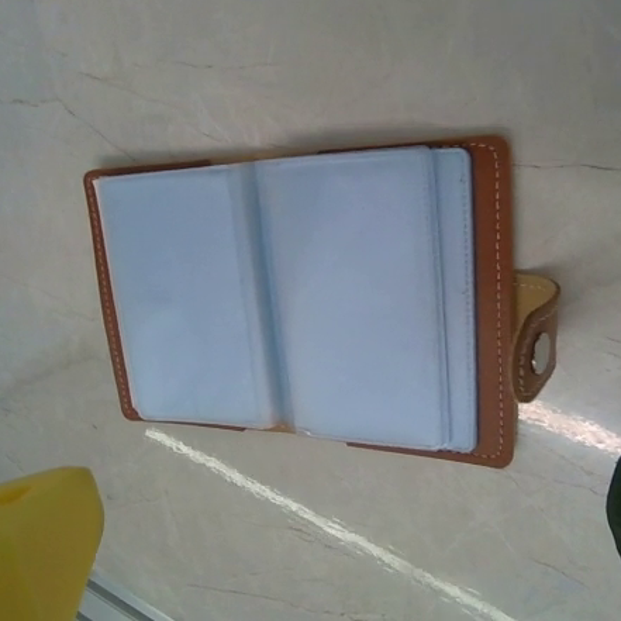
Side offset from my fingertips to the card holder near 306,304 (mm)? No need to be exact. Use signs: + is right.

-16

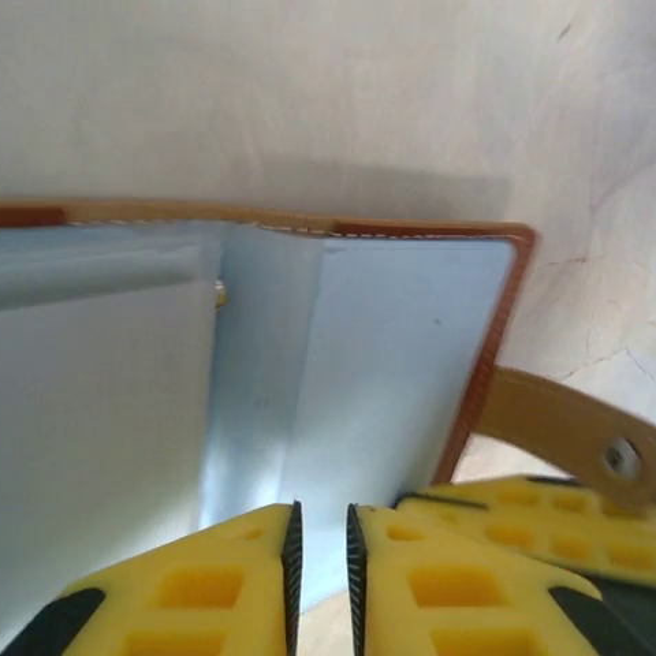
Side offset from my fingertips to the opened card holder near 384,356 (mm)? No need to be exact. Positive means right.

12

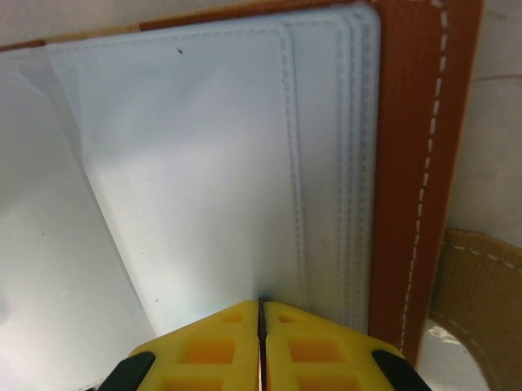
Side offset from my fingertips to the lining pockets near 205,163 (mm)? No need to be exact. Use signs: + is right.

-13

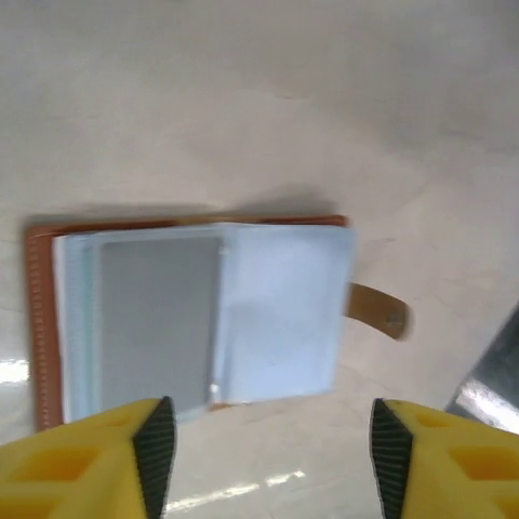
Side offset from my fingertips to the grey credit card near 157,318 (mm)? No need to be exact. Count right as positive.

-48

